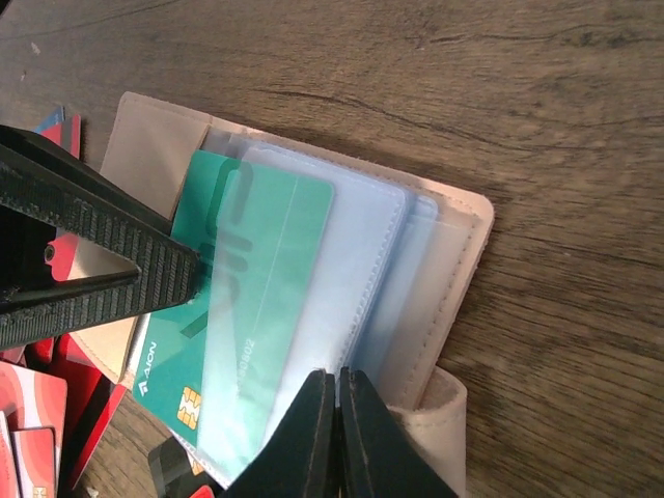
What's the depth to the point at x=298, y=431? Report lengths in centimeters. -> Its depth is about 6 centimeters.
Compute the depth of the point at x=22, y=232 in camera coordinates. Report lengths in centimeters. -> Close to 13 centimeters.
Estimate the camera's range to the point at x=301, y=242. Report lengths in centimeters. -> I'd estimate 10 centimeters.
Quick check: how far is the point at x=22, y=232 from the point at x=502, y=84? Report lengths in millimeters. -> My estimate is 147 millimeters.
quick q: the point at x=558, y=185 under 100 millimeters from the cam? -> Yes.
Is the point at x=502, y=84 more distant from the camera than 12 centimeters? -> No.
